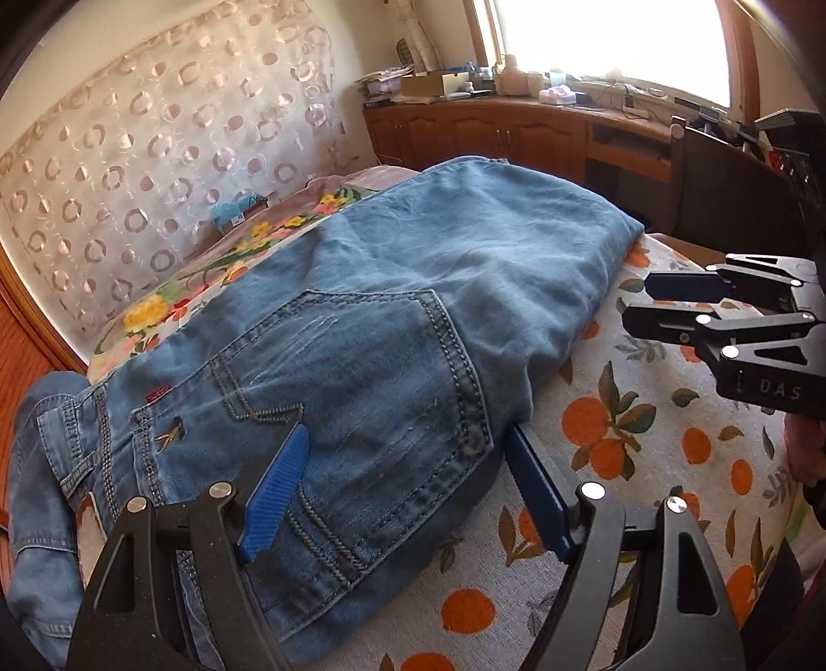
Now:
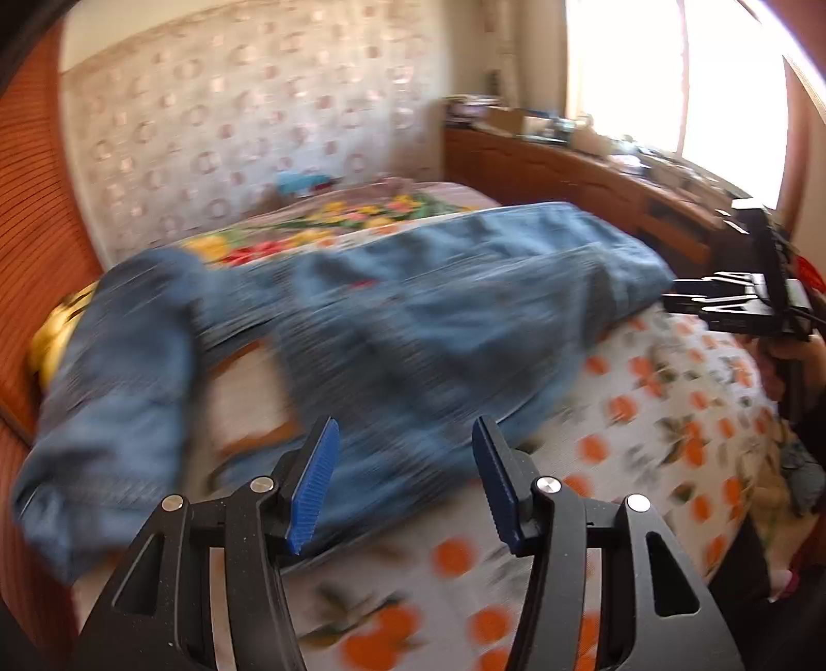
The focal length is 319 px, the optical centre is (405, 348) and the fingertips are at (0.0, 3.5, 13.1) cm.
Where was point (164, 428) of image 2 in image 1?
[63, 575]
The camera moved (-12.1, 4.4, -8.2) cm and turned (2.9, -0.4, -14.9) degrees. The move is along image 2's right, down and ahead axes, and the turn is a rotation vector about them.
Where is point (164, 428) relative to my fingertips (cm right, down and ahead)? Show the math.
In image 1: (63, 575)
Lens distortion: too large to triangulate
Depth by eye ≈ 14.0 cm
Right of the camera ≈ -13.8 cm
Down from the camera ≈ 4.6 cm
From the fingertips = (right, down, depth) − fingertips = (-13.8, 4.6, 14.0) − (0.0, 3.5, 13.1) = (-13.8, 1.1, 0.9) cm
If I closed now, would that point be between the fingertips? no
